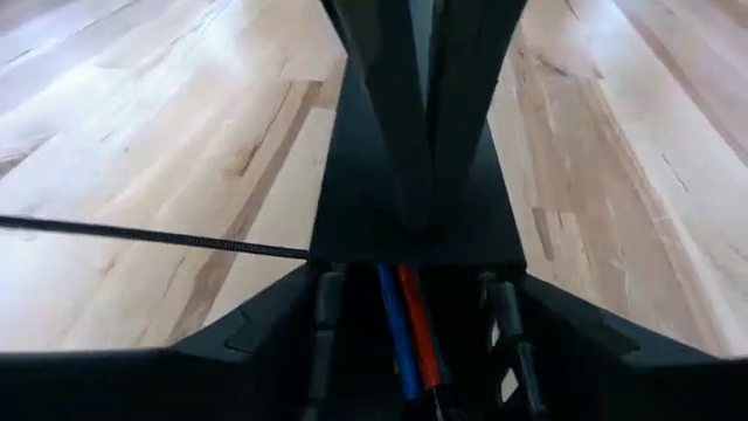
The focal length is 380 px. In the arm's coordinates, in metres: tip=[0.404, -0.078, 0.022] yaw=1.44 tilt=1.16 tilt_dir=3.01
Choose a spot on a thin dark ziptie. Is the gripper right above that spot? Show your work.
Thin dark ziptie: pixel (153, 237)
Spot straight below the gripper: (412, 280)
Gap right in the image ≈ -0.104 m
Gap up in the image ≈ 0.042 m
Image right, in the arm's axes = (cos(yaw), sin(yaw)) = (cos(1.44), sin(1.44)) = (0.130, 0.991)
Image up, in the arm's axes = (-sin(yaw), cos(yaw)) = (-0.991, 0.130)
Move = gap right × image right + gap up × image up = -0.104 × (0.130, 0.991) + 0.042 × (-0.991, 0.130) = (-0.055, -0.098) m
Target = tip + move = (0.404, -0.078) + (-0.055, -0.098) = (0.349, -0.176) m
Distance to move = √((-0.055)² + (-0.098)²) = 0.112 m
Lined up (within 0.02 m)? 0.112 ≥ 0.02, so no
